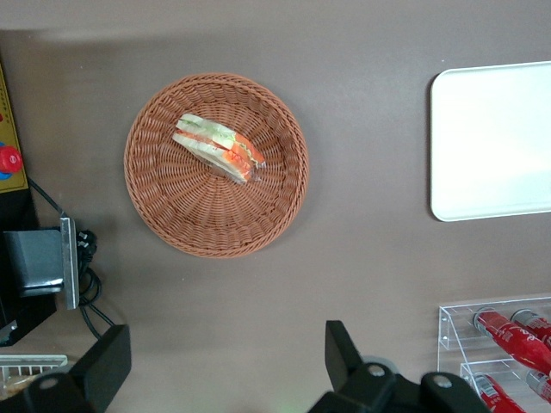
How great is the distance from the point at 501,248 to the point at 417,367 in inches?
11.37

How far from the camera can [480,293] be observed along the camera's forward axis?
0.65 metres

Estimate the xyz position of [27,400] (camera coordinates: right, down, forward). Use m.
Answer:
(-0.070, 0.053, 0.093)

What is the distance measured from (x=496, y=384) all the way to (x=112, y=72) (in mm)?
903

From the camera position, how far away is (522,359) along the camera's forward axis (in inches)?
21.03

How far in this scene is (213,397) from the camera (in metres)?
0.67

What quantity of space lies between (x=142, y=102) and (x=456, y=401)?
23.52 inches

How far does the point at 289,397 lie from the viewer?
67.7 cm

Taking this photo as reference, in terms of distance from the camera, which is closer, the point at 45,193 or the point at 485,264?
the point at 45,193

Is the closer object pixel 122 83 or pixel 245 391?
pixel 122 83

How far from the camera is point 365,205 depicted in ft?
2.00

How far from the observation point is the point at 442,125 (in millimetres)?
585

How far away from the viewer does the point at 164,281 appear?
0.62 metres

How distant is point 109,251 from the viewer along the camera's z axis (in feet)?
1.99

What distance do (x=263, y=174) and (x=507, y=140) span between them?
44.0cm

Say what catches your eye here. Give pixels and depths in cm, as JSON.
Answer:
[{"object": "sandwich", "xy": [219, 146], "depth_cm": 46.0}]

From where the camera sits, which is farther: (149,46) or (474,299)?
(474,299)

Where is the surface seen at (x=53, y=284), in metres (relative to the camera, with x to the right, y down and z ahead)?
(-0.376, 0.123, 0.557)
